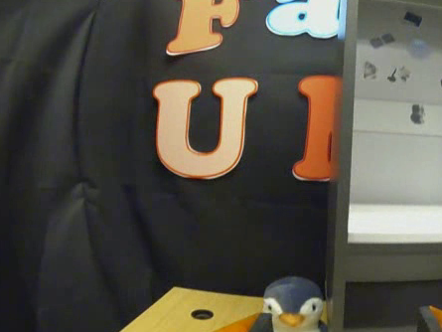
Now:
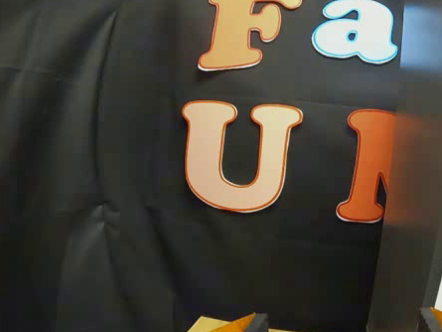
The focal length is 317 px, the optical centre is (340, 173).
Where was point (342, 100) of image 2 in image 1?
[292, 71]
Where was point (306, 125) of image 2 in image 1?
[261, 94]
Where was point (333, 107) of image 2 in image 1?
[285, 77]
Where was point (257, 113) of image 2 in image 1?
[218, 87]
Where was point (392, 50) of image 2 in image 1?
[337, 25]
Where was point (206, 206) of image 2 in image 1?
[174, 176]
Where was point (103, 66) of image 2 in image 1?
[84, 58]
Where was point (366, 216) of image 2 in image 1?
[320, 174]
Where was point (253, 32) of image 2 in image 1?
[215, 19]
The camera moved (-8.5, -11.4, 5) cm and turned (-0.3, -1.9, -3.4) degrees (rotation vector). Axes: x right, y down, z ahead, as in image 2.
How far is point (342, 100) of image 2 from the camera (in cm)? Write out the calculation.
Same point in image 1: (292, 71)
Lens distortion: too large to triangulate
Depth by eye ≈ 73.8 cm
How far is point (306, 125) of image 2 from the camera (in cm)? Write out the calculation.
Same point in image 1: (261, 94)
Lens distortion: too large to triangulate
Depth by eye ≈ 72.8 cm
